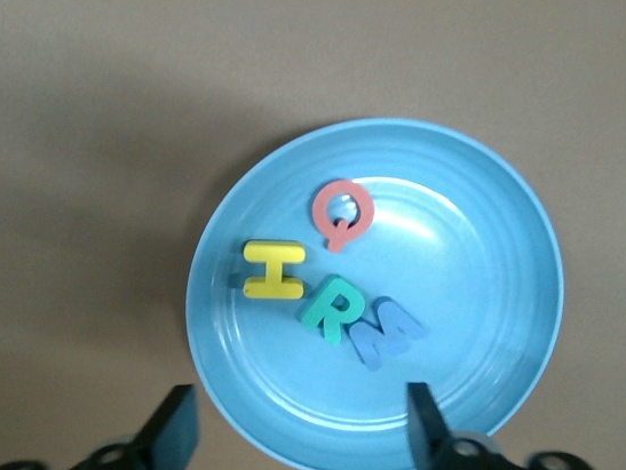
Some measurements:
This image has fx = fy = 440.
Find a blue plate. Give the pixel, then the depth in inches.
<500, 336>, 9.7 in

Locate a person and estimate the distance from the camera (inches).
I can't see the person here.

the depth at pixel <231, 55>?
~8.7 in

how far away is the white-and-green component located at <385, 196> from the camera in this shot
The camera can't see the white-and-green component from here.

